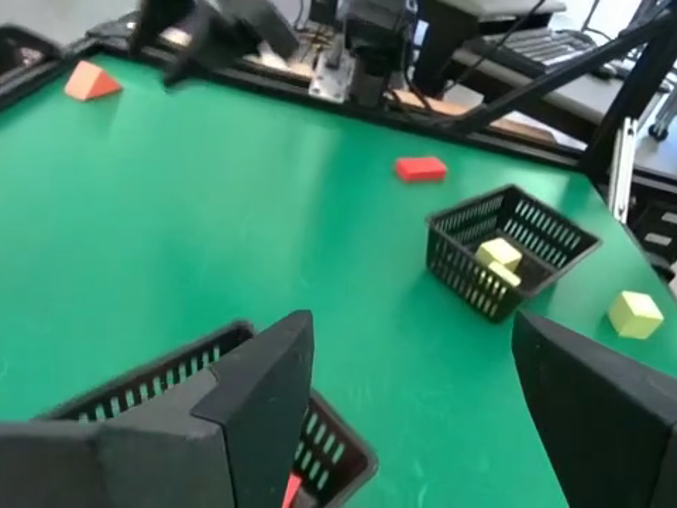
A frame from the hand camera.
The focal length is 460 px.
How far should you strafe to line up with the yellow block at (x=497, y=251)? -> Right 106 mm
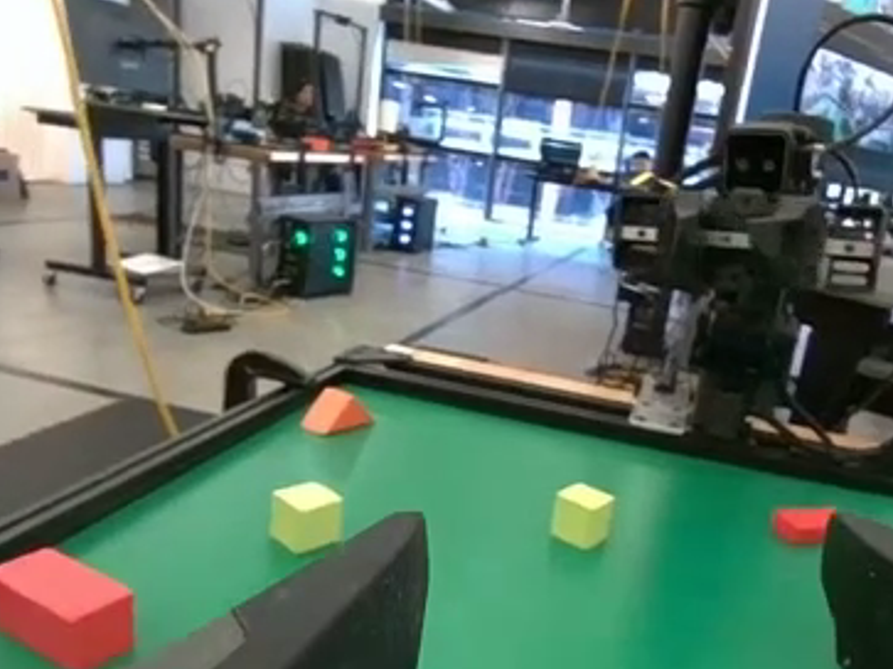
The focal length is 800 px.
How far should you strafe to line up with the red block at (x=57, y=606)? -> Left 227 mm
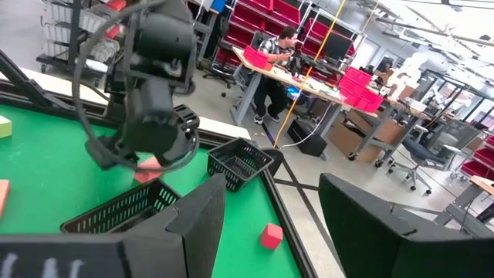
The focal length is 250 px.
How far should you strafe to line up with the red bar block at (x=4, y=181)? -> Left 345 mm
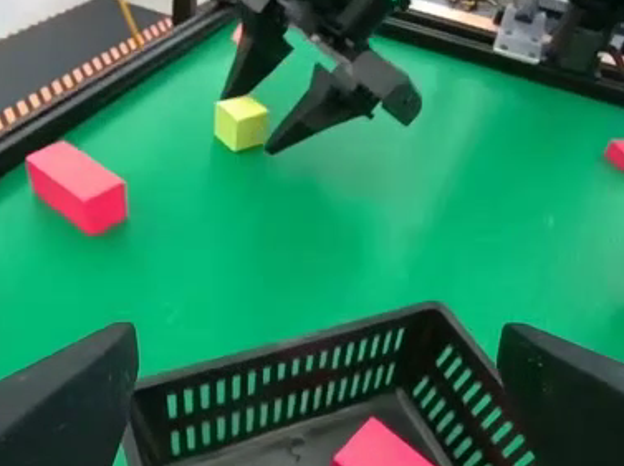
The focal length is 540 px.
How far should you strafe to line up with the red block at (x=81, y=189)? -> Left 124 mm
